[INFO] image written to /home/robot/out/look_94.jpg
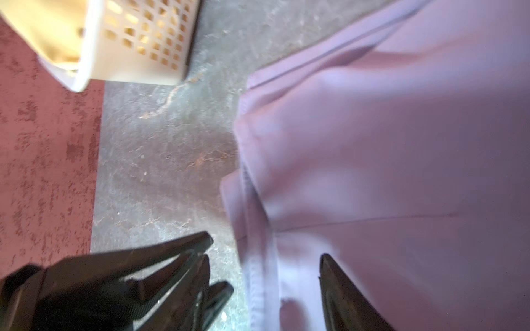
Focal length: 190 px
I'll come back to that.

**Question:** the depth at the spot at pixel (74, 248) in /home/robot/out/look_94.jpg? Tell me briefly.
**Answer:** About 493 mm from the camera.

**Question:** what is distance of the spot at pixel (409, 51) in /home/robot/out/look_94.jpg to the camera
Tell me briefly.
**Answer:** About 94 mm.

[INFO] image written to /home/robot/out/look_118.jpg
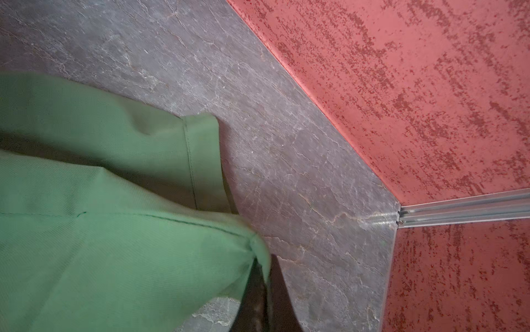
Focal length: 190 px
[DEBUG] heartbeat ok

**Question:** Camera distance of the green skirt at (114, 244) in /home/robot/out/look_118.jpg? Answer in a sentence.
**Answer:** The depth is 154 mm.

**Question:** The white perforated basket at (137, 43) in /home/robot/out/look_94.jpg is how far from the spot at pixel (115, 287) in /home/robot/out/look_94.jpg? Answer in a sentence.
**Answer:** It's about 196 mm.

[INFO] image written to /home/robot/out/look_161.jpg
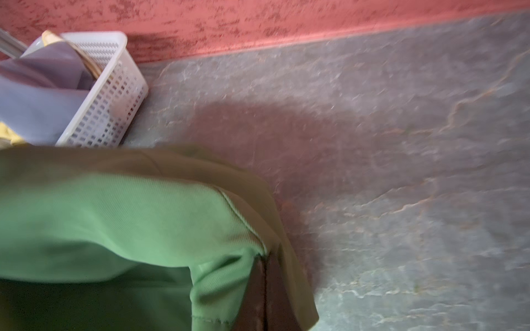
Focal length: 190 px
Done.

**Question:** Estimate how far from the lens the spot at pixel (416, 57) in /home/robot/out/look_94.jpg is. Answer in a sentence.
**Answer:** The depth is 89 mm.

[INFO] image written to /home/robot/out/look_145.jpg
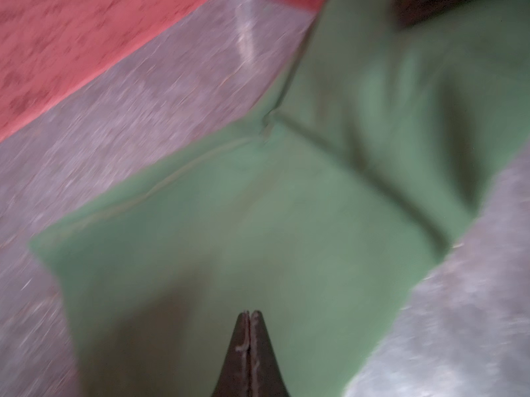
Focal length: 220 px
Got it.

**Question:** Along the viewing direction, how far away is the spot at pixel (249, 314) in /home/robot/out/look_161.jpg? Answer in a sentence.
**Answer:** Its depth is about 61 mm.

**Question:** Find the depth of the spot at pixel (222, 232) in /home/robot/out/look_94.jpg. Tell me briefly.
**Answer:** Around 205 mm.

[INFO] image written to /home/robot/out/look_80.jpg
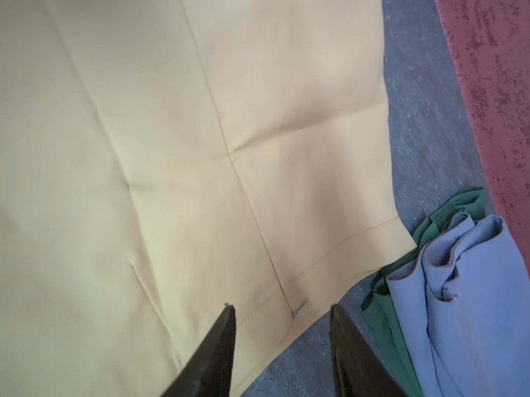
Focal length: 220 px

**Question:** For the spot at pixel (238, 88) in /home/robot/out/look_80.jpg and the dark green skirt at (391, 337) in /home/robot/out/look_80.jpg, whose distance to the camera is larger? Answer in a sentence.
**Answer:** The dark green skirt at (391, 337) in /home/robot/out/look_80.jpg, it's more distant.

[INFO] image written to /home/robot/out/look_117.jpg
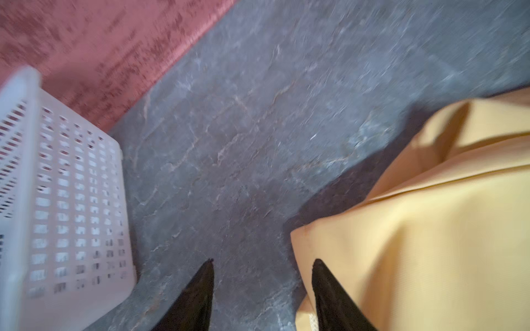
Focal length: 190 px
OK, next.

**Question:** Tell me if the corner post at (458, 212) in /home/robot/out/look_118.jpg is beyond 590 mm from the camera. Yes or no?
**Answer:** no

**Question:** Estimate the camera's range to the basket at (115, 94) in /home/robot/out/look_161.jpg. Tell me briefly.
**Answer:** Roughly 354 mm.

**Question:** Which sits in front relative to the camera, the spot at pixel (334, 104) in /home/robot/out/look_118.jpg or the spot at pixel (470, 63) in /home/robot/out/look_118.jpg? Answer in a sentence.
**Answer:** The spot at pixel (470, 63) in /home/robot/out/look_118.jpg is closer to the camera.

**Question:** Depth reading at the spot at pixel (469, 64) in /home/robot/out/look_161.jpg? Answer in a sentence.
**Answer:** The depth is 267 mm.

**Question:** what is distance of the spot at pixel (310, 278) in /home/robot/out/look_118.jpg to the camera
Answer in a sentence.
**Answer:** I'd say 267 mm.

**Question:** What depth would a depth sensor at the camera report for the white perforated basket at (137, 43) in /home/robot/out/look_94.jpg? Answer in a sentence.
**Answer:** The camera is 182 mm from the white perforated basket at (137, 43) in /home/robot/out/look_94.jpg.

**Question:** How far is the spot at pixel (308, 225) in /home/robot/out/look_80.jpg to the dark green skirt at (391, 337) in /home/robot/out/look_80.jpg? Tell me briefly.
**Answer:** About 156 mm.

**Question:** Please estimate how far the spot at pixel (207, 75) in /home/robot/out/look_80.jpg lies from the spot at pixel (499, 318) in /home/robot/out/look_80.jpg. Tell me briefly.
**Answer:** ~405 mm

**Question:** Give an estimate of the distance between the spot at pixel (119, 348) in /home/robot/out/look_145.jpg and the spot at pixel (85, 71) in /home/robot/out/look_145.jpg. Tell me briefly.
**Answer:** Around 392 mm, point to point.

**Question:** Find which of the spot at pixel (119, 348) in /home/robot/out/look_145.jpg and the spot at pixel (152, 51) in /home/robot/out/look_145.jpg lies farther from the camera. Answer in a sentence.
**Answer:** The spot at pixel (152, 51) in /home/robot/out/look_145.jpg is the farther one.

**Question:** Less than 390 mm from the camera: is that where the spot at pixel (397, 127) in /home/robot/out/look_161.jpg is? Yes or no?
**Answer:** yes

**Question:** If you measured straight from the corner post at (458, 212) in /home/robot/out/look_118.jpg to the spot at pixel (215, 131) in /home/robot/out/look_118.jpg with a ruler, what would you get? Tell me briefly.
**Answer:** Roughly 502 mm.

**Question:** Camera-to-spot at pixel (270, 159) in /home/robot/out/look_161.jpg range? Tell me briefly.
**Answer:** Maybe 301 mm.

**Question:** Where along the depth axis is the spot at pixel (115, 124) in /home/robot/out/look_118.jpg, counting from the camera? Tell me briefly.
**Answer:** Estimated at 204 mm.

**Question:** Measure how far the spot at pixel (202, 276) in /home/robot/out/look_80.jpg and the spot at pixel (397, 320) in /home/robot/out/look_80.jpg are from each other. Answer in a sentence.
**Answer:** They're about 204 mm apart.

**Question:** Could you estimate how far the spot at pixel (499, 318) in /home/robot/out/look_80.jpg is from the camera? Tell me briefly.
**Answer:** Close to 249 mm.

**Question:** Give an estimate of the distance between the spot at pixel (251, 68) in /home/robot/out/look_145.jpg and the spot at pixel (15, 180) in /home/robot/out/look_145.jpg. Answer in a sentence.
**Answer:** It comes to 333 mm.

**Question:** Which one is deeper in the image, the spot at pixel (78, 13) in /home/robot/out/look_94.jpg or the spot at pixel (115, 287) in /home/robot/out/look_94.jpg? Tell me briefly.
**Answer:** Looks like the spot at pixel (78, 13) in /home/robot/out/look_94.jpg.

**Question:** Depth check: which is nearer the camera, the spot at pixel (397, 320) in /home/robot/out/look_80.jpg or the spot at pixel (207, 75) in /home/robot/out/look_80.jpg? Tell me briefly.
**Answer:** Looks like the spot at pixel (207, 75) in /home/robot/out/look_80.jpg.

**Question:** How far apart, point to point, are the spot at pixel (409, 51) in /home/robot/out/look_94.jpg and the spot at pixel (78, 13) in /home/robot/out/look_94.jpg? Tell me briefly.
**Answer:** Around 255 mm, point to point.

